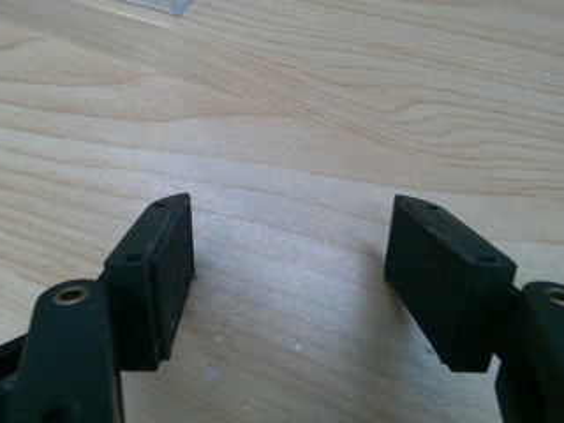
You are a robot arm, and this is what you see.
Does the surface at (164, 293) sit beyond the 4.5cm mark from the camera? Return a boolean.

true

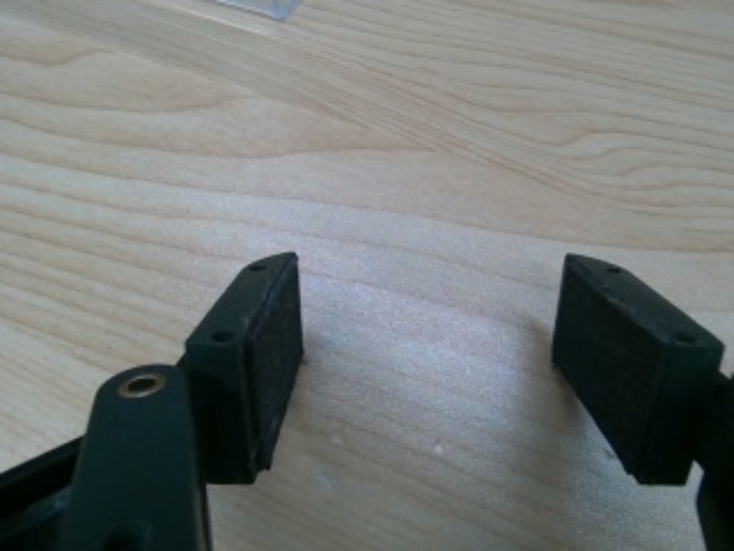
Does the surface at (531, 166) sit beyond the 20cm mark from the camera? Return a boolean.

false

